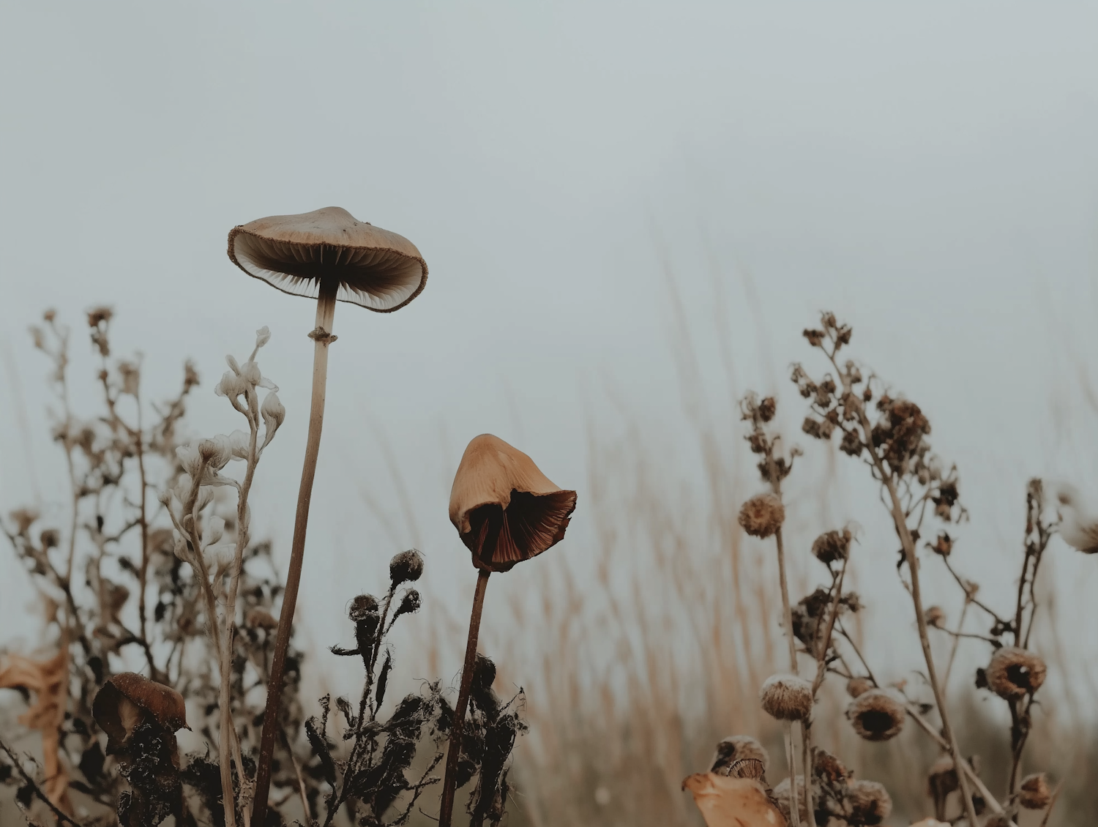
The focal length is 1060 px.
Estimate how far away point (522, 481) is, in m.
0.18
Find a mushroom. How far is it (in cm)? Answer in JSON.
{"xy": [325, 277], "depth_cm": 20.4}
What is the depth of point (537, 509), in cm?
19.8
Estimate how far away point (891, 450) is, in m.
0.21
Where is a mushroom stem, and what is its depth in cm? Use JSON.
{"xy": [300, 543], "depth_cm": 19.3}
